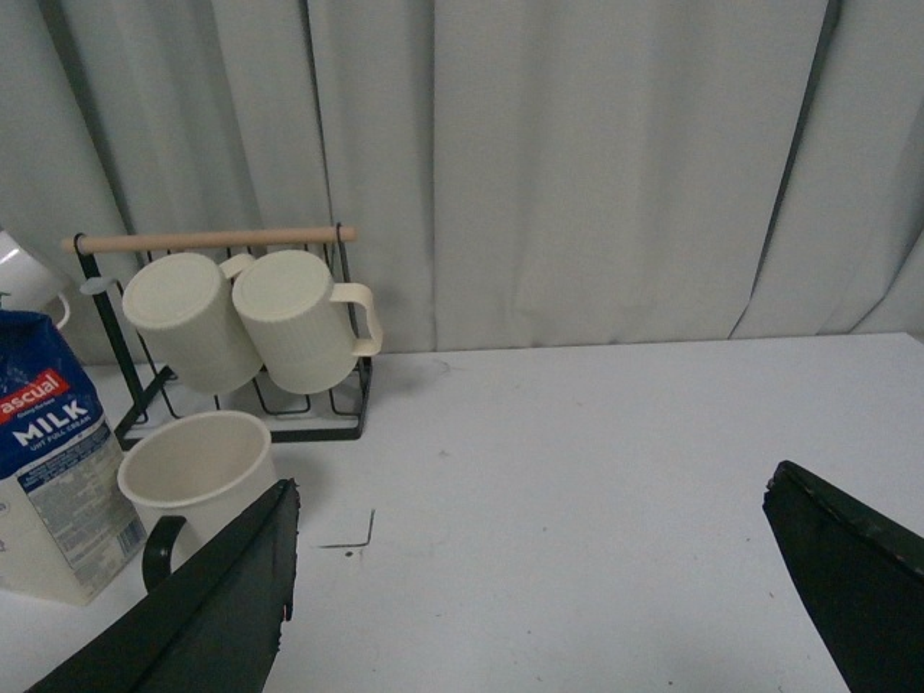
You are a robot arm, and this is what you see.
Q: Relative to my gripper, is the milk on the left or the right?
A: left
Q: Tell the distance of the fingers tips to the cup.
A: 385 mm
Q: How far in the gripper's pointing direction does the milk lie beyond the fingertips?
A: 183 mm
